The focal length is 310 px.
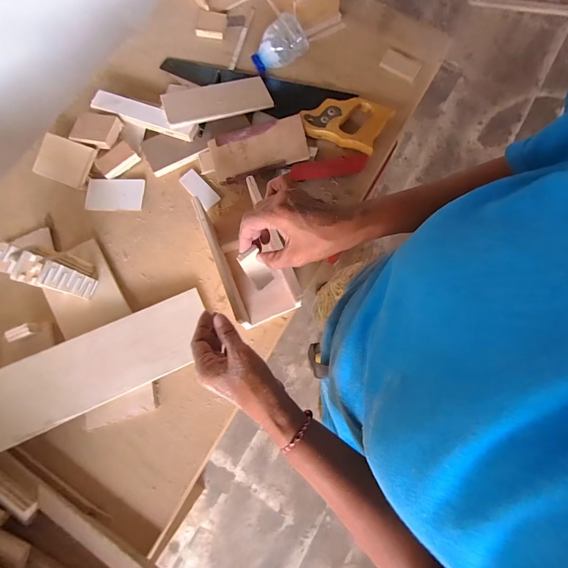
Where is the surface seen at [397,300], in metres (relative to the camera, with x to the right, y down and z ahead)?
(0.089, 0.013, 0.246)

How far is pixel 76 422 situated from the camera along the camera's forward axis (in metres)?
0.418

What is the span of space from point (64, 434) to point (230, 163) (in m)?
0.449

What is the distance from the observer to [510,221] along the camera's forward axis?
191mm

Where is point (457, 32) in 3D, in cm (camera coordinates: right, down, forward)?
(79.5, -114.7, 142.5)

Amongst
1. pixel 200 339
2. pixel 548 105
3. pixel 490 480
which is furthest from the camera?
pixel 548 105

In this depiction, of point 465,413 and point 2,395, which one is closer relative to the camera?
point 465,413

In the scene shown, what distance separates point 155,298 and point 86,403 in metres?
0.162

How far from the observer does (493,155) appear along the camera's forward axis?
1333 millimetres

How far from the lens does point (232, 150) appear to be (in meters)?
0.490

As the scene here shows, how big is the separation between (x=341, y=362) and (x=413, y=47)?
57.6 centimetres

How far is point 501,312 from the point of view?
17.4 cm

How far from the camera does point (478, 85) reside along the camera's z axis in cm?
142.2

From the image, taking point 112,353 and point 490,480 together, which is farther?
point 112,353

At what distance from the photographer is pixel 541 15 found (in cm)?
148.1

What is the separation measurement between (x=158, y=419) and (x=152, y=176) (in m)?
0.371

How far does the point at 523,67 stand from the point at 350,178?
5.236ft

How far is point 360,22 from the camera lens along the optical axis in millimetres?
563

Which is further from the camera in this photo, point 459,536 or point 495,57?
point 495,57

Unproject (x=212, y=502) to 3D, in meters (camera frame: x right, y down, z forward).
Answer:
(-0.249, 0.761, 1.086)

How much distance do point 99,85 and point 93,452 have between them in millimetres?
588

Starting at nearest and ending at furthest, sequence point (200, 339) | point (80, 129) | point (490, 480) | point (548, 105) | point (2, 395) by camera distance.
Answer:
point (490, 480)
point (200, 339)
point (2, 395)
point (80, 129)
point (548, 105)

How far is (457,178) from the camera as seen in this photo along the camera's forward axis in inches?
12.35
